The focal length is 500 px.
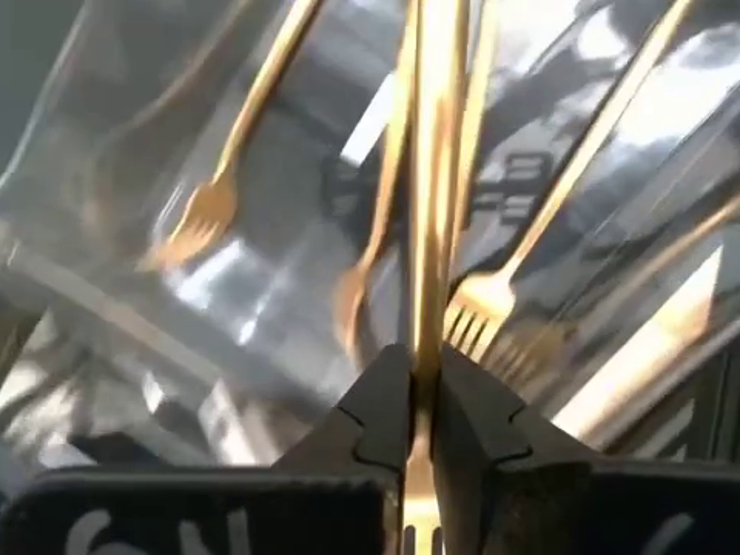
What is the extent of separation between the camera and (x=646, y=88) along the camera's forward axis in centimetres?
17.9

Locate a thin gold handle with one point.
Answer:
[432,184]

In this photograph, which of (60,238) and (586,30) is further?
(60,238)

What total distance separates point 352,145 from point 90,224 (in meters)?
0.13

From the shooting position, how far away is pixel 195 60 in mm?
201

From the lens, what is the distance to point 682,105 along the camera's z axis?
180mm

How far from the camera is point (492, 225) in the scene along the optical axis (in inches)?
7.94

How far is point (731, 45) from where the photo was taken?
172 mm

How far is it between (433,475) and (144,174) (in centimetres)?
19.0

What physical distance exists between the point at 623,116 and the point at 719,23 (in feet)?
0.13

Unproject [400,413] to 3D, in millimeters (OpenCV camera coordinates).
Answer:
(4, 20, 72)

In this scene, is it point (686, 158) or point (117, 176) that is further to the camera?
point (117, 176)

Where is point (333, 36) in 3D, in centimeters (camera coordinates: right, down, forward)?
(-1.4, -9.0, 18.7)

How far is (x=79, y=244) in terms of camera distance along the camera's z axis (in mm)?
231

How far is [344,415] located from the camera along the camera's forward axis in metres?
0.07

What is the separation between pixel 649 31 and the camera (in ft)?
0.57

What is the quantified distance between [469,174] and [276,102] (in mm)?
81
